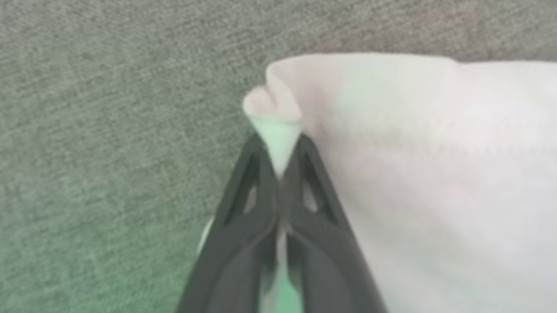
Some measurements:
Give the 3D distance separating the spot at (486,154) and the spot at (235,125).

roughly 2.4 inches

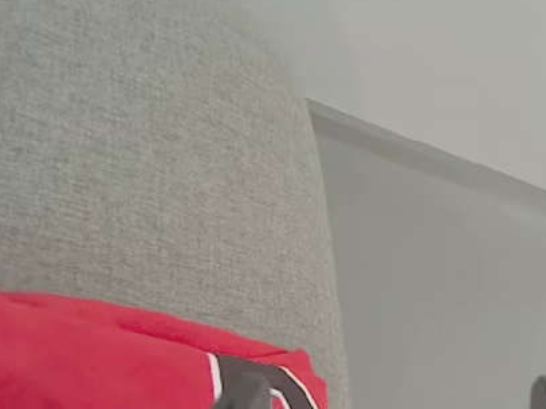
Give the 3D distance separating the spot at (122,192) and the spot at (44,28).

roughly 3.4 inches

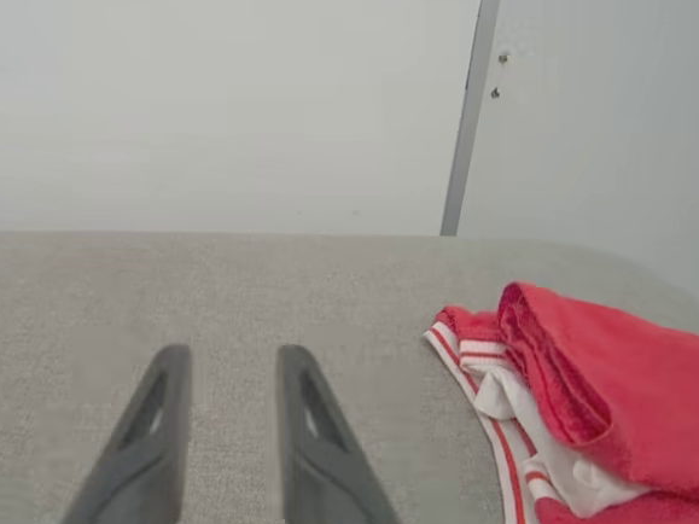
Give the 3D distance separating the garment at (698,426) and the spot at (0,522).

roughly 11.2 inches

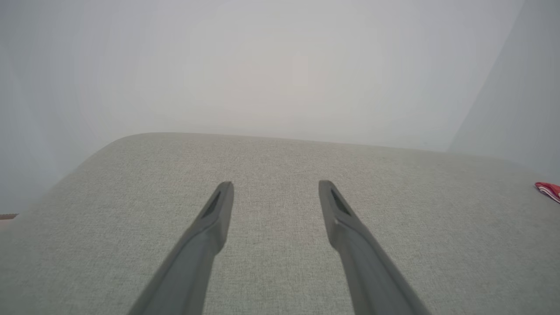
Give the 3D distance separating the spot at (202,179) and the spot at (197,88).

roughly 14.5 inches

